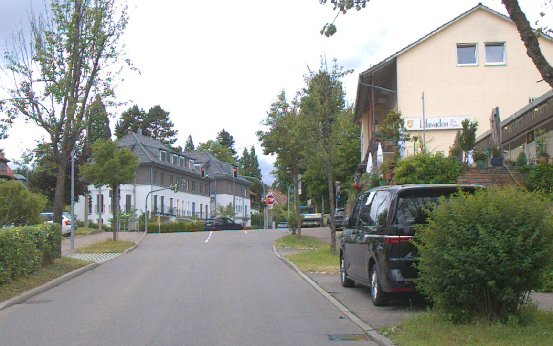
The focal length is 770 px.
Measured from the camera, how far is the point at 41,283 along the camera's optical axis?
1700cm

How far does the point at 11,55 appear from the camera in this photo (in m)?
20.6

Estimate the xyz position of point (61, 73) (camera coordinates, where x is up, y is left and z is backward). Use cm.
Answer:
(286, 650, -2314)

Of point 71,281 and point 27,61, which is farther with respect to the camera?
point 27,61

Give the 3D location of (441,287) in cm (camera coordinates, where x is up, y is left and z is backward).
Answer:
(-133, -201, -944)

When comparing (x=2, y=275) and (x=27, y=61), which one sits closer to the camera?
(x=2, y=275)

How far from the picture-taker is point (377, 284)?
12.7m

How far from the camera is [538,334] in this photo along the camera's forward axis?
8.07 metres

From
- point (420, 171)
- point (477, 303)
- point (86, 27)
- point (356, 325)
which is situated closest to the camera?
point (477, 303)

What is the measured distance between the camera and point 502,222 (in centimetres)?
889

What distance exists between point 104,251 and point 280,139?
29.2 feet

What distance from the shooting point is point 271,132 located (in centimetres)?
3494

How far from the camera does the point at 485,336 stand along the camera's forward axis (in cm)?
808

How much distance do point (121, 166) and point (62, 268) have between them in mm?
13590

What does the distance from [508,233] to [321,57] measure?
14.6 m

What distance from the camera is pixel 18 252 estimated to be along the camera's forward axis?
16.4m

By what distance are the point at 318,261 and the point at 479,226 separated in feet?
37.6

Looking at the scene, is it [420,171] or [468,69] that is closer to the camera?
[420,171]

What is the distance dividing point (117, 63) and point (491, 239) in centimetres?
1643

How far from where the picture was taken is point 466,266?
8841mm

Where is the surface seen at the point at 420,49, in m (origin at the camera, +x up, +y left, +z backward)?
(6.14, -7.51, -41.15)

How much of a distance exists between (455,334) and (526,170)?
62.2ft

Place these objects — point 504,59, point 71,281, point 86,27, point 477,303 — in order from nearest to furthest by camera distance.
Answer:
point 477,303 < point 71,281 < point 86,27 < point 504,59
